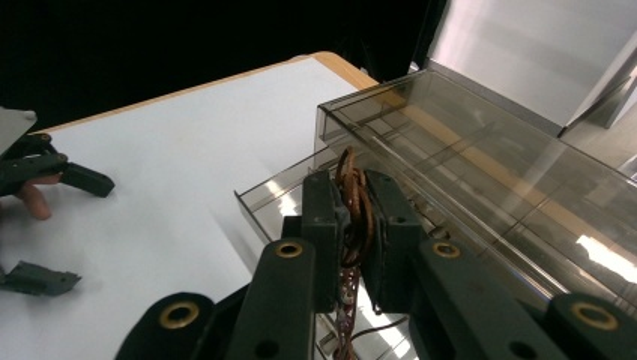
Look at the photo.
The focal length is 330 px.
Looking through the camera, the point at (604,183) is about 21.6 centimeters away.
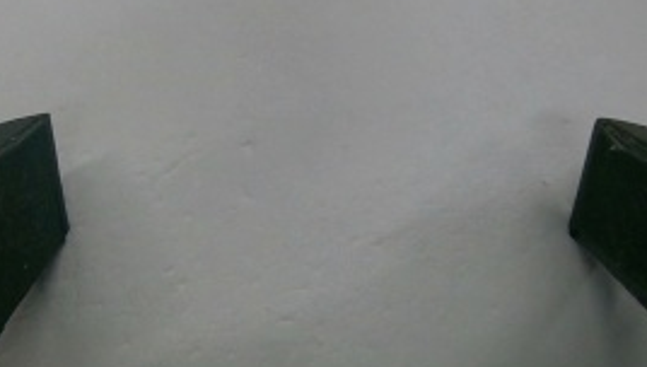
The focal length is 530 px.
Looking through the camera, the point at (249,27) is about 11.3 centimeters away.
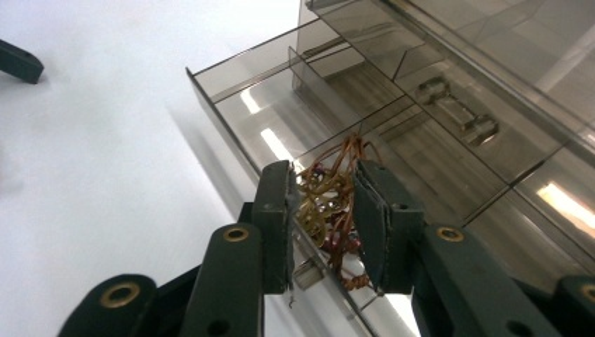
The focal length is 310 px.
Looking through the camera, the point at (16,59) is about 21.9 centimeters away.
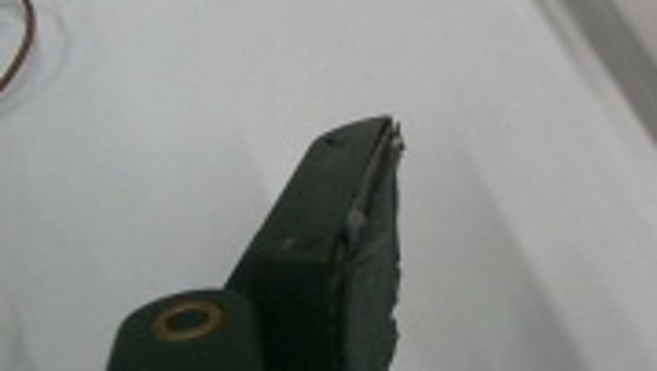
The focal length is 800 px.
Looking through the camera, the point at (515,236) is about 15.5 centimeters away.
